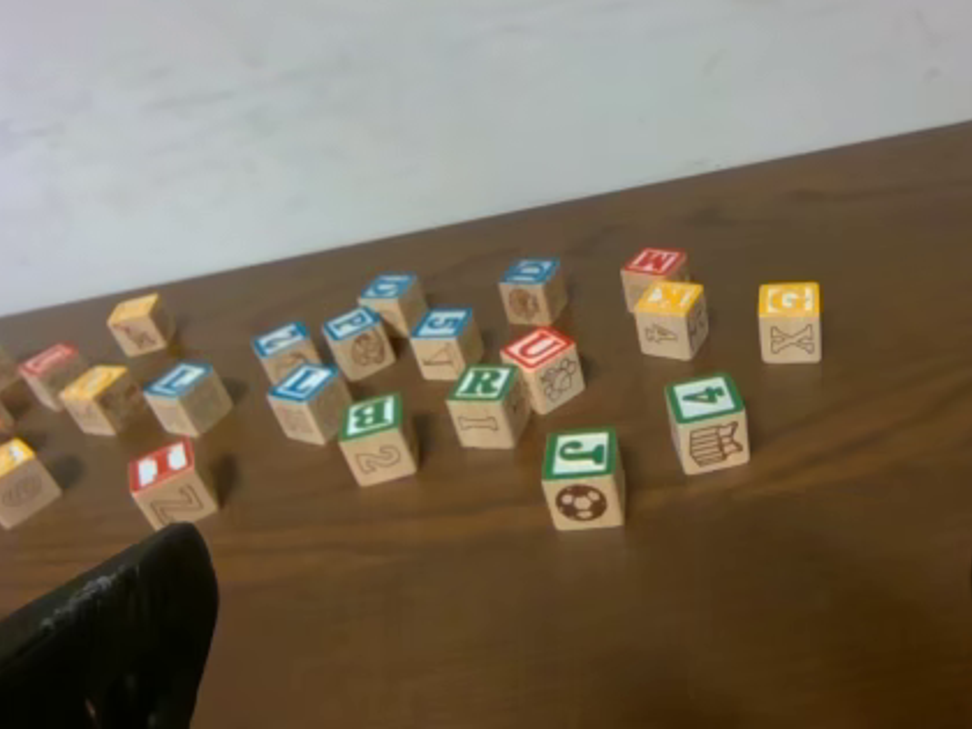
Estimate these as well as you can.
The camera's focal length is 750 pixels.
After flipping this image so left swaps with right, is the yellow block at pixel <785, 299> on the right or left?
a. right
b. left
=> b
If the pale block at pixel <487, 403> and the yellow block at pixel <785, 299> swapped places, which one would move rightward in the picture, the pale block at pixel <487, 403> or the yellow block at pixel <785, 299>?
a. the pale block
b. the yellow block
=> a
